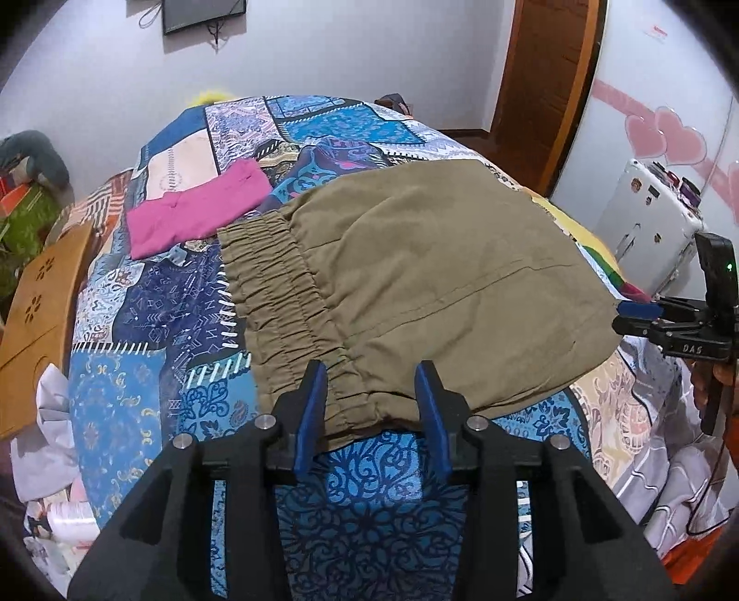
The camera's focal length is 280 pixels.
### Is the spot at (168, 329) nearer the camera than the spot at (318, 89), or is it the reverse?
spot at (168, 329)

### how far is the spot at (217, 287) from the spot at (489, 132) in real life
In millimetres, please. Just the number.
2560

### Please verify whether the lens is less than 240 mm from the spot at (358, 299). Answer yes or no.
Yes

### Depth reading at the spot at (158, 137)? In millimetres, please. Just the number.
498

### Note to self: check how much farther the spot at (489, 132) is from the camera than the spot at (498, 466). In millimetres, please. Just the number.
1947

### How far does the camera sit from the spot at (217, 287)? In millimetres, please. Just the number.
214

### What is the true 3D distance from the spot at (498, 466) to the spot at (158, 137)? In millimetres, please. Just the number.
871

